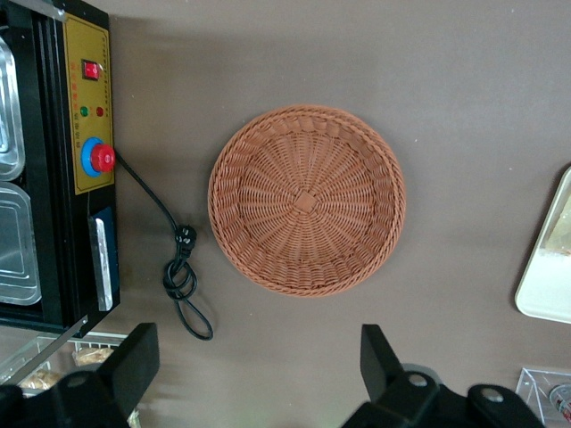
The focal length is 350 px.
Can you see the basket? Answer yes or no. Yes.
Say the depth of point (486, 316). 0.594 m.
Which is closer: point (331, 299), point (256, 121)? Point (256, 121).
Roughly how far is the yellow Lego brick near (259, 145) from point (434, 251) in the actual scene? I don't see a yellow Lego brick.
